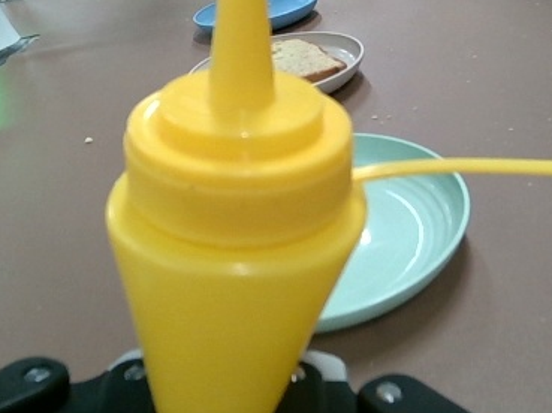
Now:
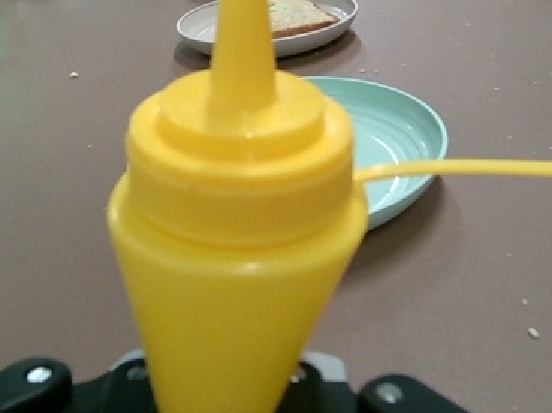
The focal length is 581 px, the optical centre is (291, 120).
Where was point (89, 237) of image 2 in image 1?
[121, 325]
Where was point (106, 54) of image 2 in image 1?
[119, 115]
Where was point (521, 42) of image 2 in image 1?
[530, 74]
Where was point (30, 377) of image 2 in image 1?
on the gripper
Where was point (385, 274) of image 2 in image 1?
[420, 350]
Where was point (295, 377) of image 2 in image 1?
on the gripper
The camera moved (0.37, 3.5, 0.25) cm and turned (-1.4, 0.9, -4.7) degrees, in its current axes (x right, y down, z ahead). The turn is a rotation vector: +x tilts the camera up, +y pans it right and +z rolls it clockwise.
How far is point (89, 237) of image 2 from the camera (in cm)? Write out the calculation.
In image 1: (121, 325)
Lens distortion: small
Without the rotation = (121, 325) rotated by (1.4, -0.9, 4.7) degrees = (97, 295)
Disparity in y = 295 − 237 = 58 px
Pixels from centre = 295 − 120 = 175 px
Depth = (focal length × move down − pixels from centre × move ahead) / disparity = (581 × 3.5 − 175 × 0.25) / 58 = (2033.5 − 43.75) / 58 = 1989.75 / 58 = 34.3 cm
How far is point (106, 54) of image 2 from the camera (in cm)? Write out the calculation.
In image 1: (119, 115)
Lens distortion: small
Without the rotation = (119, 115) rotated by (1.4, -0.9, 4.7) degrees = (110, 86)
Disparity in y = 86 − 54 = 32 px
Pixels from centre = 86 − 120 = -34 px
Depth = (focal length × move down − pixels from centre × move ahead) / disparity = (581 × 3.5 − (-34) × 0.25) / 32 = (2033.5 − (-8.5)) / 32 = 2042 / 32 = 63.8 cm
